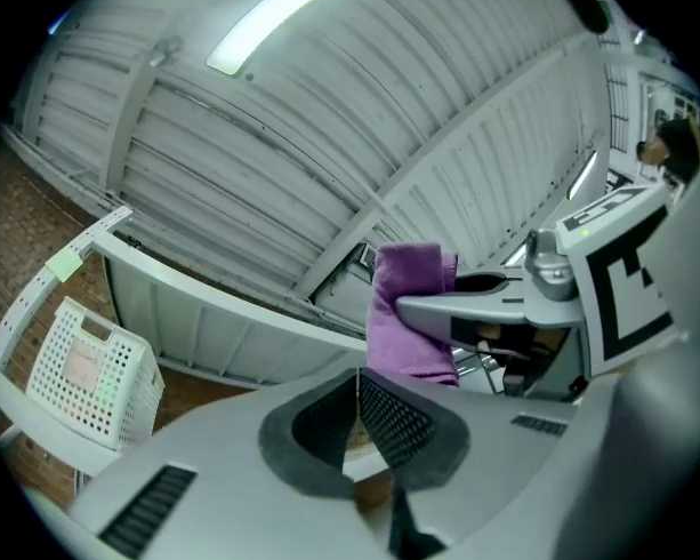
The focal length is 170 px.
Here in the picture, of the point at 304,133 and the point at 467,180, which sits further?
the point at 467,180

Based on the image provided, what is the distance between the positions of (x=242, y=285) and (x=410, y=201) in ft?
5.186

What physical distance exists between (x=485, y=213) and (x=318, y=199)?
1862 mm

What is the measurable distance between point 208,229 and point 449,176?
7.003ft

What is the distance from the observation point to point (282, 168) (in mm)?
1067

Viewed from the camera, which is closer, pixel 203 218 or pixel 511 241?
pixel 203 218

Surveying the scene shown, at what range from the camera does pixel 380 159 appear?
1145 mm

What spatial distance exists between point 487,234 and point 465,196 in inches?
29.85

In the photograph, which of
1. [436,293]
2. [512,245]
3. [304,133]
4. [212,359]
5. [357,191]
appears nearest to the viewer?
[436,293]

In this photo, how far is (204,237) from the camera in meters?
1.208

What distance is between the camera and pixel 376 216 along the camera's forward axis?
123.9 cm

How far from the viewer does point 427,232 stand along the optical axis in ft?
5.456

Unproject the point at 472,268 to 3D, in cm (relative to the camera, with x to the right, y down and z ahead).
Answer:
(176.6, -18.4, 218.2)

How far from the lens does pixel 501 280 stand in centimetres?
11.0

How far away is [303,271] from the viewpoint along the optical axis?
165.5 centimetres

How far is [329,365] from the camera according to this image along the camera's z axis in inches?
31.09

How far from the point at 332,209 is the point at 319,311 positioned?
889mm

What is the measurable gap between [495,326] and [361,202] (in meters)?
1.424

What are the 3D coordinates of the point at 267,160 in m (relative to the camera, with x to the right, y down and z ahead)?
(-0.572, -0.833, 1.006)

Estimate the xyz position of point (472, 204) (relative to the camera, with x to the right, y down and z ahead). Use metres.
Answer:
(1.295, -0.821, 1.526)

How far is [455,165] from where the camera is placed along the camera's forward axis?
48.66 inches

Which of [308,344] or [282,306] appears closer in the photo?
[308,344]

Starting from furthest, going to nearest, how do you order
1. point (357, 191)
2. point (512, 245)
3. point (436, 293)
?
point (512, 245) → point (357, 191) → point (436, 293)
